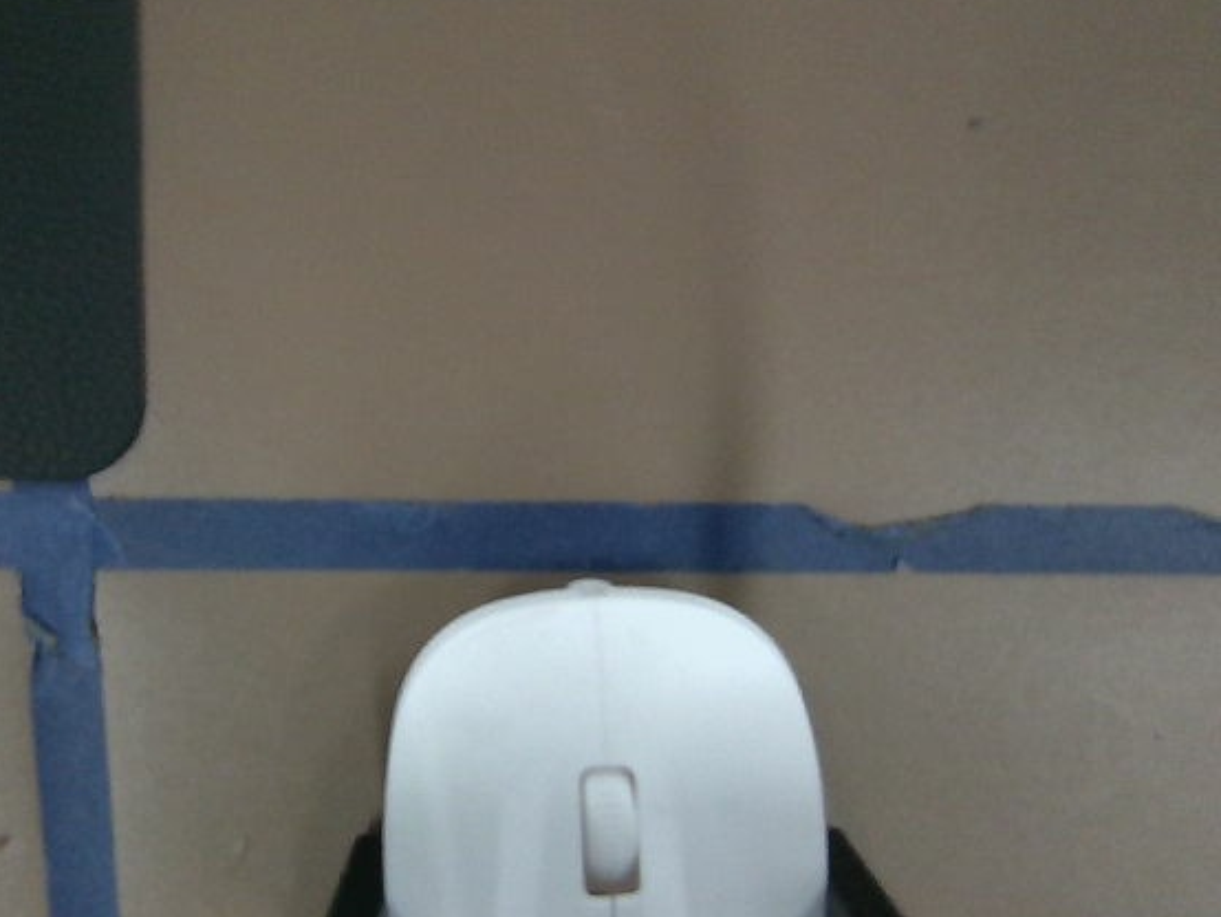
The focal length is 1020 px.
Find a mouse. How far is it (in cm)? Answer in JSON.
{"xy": [607, 871], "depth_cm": 12.9}
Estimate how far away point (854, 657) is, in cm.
14.5
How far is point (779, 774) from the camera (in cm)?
13.1
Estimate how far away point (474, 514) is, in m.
0.139
